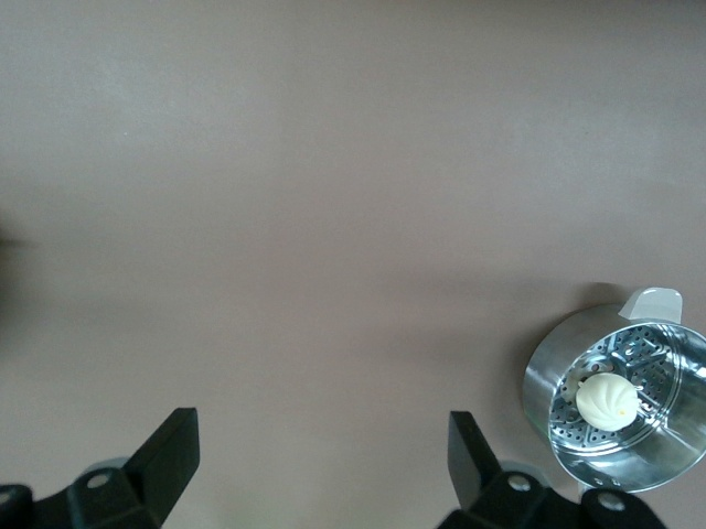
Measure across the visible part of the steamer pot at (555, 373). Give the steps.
True span ≈ 24.8 cm
Opposite edges: (591, 309), (655, 486)
Apparent span = √((655 - 591)² + (486 - 309)²) = 188 px
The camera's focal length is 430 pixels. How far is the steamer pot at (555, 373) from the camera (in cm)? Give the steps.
Depth = focal length × true span / apparent span = 430 × 24.8 / 188 = 56.7 cm
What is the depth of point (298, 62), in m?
0.49
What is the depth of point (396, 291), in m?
0.56
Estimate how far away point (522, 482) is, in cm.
10.3
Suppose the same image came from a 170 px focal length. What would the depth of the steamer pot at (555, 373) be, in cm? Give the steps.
Depth = focal length × true span / apparent span = 170 × 24.8 / 188 = 22.4 cm
